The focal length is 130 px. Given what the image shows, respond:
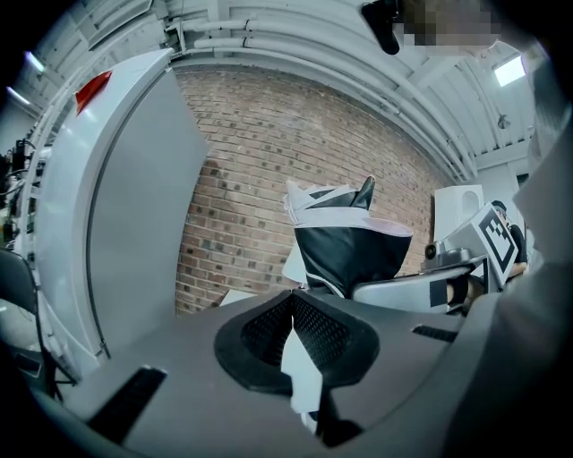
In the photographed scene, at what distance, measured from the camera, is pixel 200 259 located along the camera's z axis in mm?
665

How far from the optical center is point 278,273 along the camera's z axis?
2.441ft

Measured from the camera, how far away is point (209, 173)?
2.259ft

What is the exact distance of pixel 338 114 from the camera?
869mm

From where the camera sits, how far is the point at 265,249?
735mm

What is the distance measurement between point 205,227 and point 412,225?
1612 millimetres

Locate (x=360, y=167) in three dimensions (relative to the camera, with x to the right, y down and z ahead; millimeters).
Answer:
(535, -429, 875)

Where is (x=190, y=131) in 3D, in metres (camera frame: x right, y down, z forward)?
(-0.397, -0.391, 0.416)

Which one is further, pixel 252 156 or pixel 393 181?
pixel 393 181

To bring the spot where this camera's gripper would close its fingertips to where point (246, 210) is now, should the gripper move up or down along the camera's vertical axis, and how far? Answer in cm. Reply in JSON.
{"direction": "up", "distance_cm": 13.9}

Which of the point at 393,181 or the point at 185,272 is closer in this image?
the point at 185,272

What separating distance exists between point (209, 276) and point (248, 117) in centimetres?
102.3

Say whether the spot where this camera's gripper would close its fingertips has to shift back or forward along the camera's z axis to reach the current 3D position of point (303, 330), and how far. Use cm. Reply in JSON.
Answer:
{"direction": "back", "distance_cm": 2.0}

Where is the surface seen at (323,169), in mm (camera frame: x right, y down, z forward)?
(235, -365, 817)

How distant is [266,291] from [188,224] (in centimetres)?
57.8

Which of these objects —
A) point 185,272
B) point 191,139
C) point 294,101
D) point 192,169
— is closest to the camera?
point 191,139

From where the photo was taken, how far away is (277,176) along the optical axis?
0.76 metres

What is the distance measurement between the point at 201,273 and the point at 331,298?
0.80 meters

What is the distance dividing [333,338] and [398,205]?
4.228 ft

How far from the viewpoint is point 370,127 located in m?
0.93

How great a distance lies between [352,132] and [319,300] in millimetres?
1222

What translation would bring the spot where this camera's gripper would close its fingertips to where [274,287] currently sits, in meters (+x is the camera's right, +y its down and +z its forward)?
(-0.080, 0.300, 0.626)

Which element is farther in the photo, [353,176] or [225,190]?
[353,176]

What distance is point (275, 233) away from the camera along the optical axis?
748 mm

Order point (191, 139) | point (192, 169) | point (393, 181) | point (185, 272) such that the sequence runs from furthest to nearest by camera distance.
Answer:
point (393, 181) → point (185, 272) → point (192, 169) → point (191, 139)

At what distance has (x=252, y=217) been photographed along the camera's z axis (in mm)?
728

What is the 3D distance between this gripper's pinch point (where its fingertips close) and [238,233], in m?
0.66
